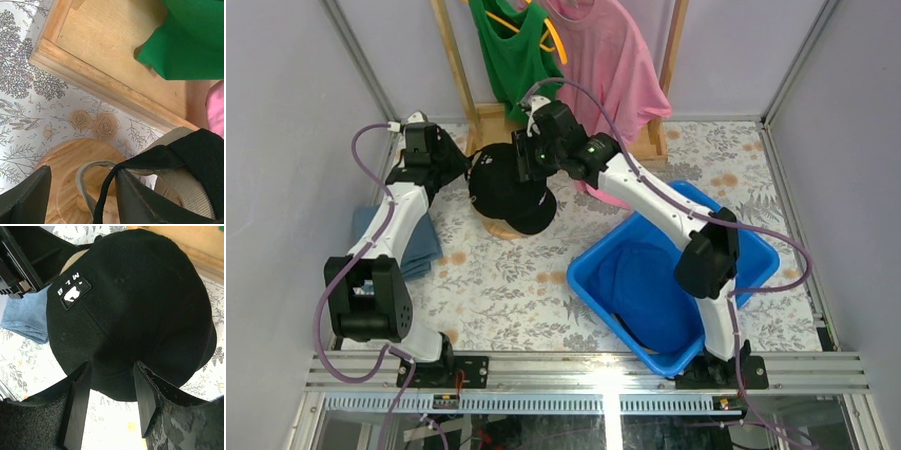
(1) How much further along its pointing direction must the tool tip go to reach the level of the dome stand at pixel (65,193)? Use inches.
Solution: around 2.4 inches
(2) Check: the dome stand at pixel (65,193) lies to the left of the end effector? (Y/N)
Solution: Y
